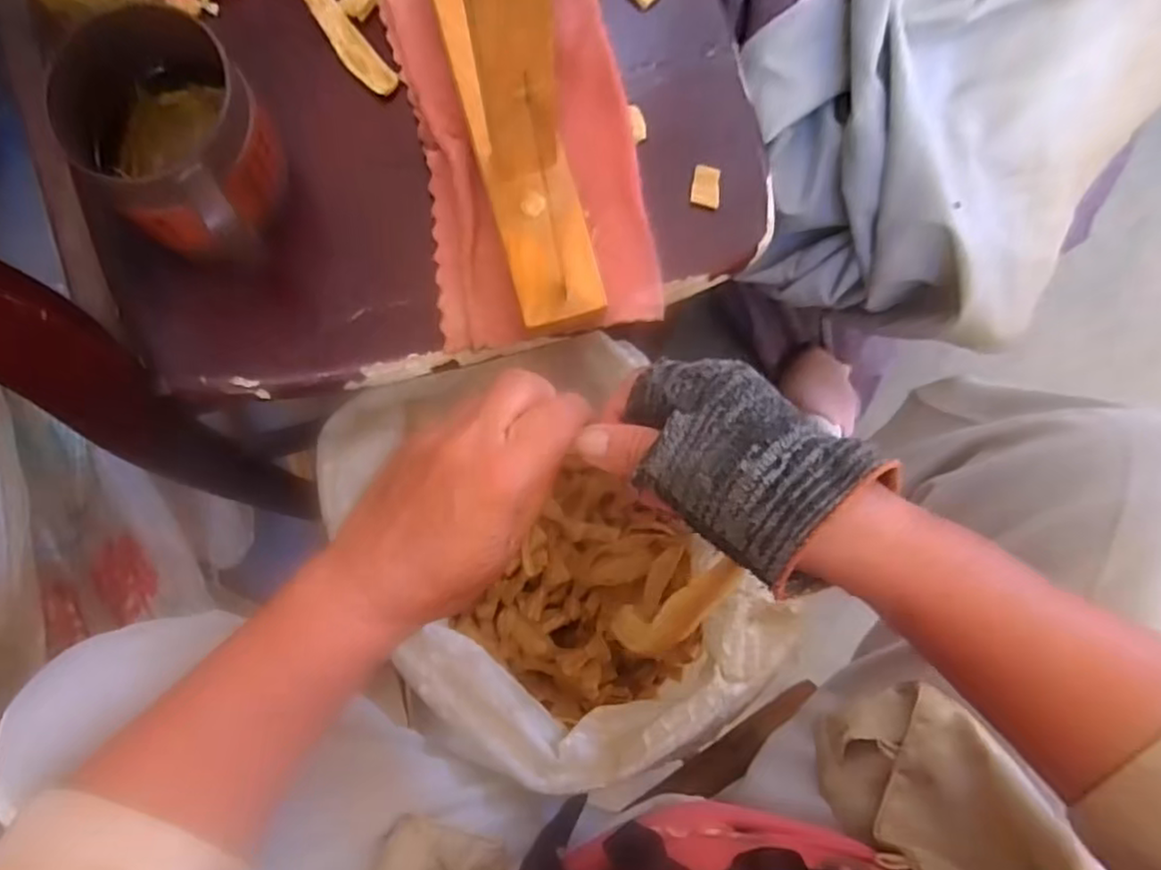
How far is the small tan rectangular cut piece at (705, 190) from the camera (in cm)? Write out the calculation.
Endpoints: (705, 164), (705, 210)
Actual span ≈ 2.6 cm
Apparent span = 210 − 164 = 46 px
Focal length ≈ 670 px
Distance from the camera = focal length × actual span / apparent span = 670 × 2.6 / 46 = 37.9 cm
